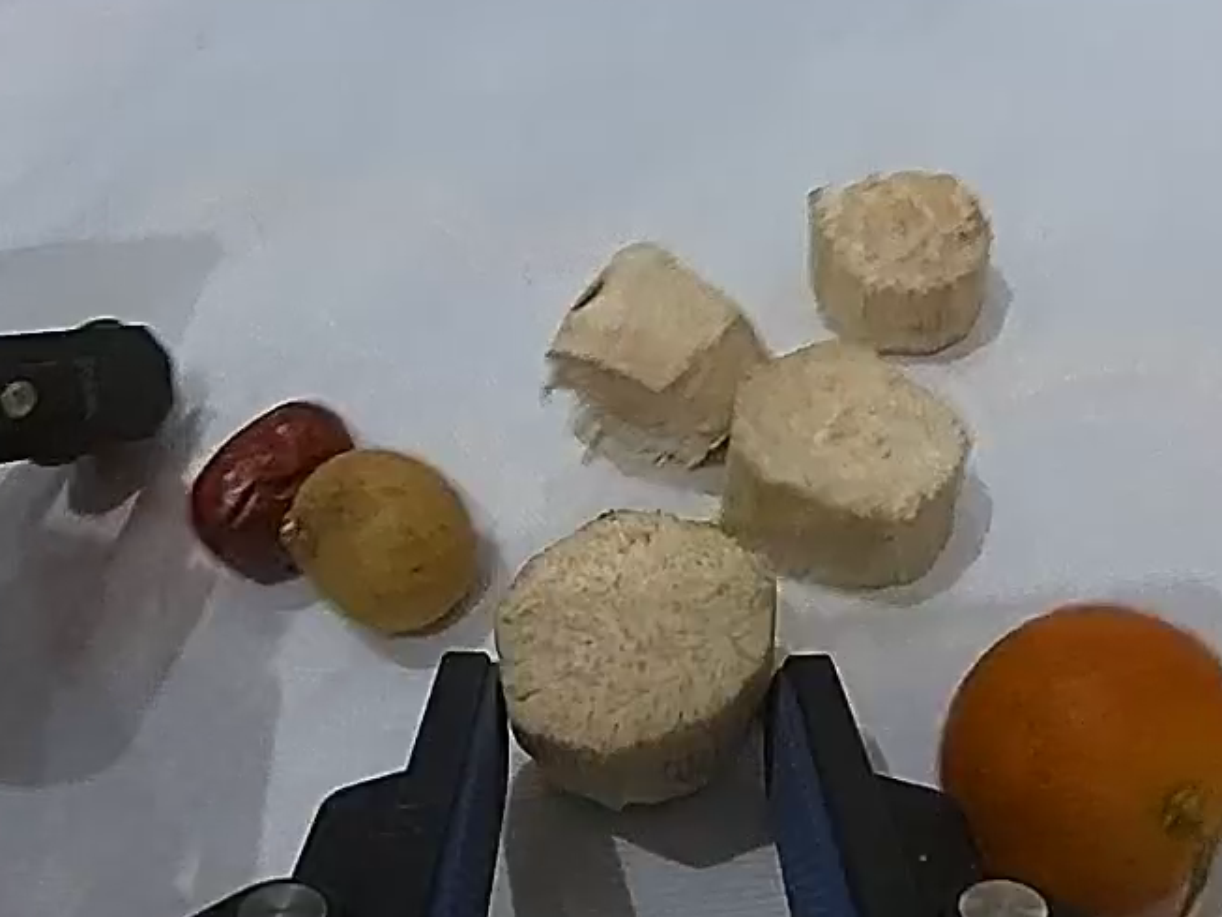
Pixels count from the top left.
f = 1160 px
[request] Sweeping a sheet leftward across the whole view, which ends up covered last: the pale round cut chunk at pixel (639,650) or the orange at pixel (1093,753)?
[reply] The pale round cut chunk.
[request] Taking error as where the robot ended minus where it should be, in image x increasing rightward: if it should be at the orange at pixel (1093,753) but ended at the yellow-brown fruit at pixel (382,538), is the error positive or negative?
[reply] Negative.
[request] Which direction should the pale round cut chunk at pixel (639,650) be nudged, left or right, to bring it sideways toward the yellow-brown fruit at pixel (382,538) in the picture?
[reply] Left.
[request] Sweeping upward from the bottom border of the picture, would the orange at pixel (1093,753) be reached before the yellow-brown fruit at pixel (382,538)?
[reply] Yes.
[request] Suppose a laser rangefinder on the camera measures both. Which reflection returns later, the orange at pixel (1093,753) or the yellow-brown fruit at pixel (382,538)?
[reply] The yellow-brown fruit.
